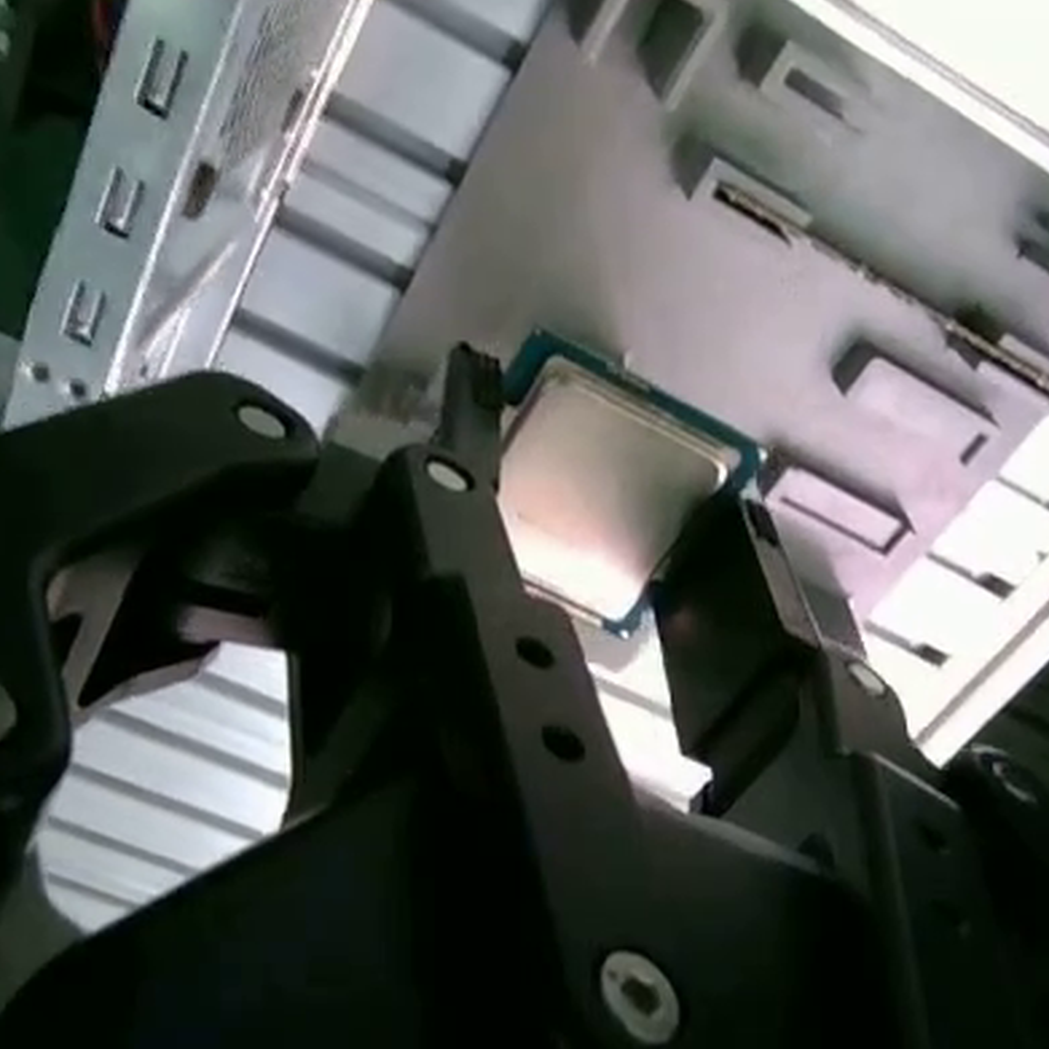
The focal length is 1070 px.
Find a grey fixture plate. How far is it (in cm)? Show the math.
Position in the image: (588, 232)
Edges: (481, 150), (1018, 443)
Size in the image = sqrt((1018 - 481)**2 + (443 - 150)**2) = 612 px
True size ~ 21.3 cm
Distance from the camera = focal length * true size / size in the image = 1070 * 21.3 / 612 = 37.2 cm
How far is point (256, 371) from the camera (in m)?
0.378
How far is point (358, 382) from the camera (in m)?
0.379
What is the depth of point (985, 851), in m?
0.109
